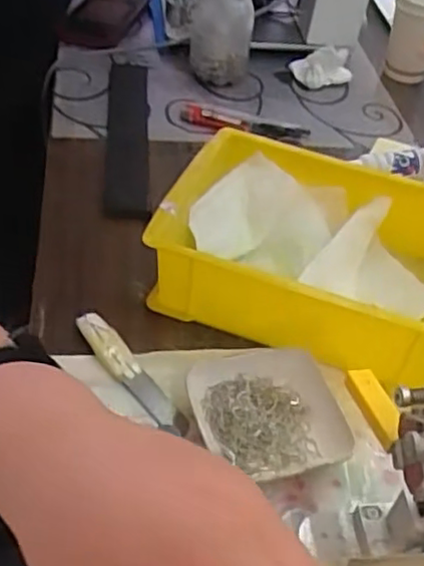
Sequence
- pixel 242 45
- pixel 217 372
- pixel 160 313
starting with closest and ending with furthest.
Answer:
pixel 217 372 < pixel 160 313 < pixel 242 45

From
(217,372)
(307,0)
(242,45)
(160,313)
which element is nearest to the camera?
(217,372)

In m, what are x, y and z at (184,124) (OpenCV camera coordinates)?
(-0.029, -0.168, 0.725)

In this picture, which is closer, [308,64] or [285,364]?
[285,364]

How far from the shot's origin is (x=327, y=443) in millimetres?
445

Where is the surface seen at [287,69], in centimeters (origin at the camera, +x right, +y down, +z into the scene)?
(9.1, -25.8, 83.1)

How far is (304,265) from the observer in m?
0.55

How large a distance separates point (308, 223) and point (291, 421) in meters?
0.19

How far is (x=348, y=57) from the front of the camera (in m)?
0.85

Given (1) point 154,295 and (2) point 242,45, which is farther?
(2) point 242,45

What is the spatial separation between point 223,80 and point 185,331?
1.271 feet

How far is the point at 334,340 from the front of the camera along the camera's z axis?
47.5 cm

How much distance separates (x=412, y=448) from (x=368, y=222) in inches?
12.02

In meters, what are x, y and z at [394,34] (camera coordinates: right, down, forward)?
(0.222, -0.301, 0.836)

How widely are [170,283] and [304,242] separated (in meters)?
0.14

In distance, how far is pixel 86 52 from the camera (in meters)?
0.80

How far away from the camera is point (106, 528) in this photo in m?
0.20

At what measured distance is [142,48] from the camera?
2.652ft

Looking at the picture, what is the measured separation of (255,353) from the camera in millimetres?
487

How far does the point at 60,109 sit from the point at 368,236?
1.185ft

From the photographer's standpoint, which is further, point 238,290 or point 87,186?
point 87,186

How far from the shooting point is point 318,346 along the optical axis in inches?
19.22
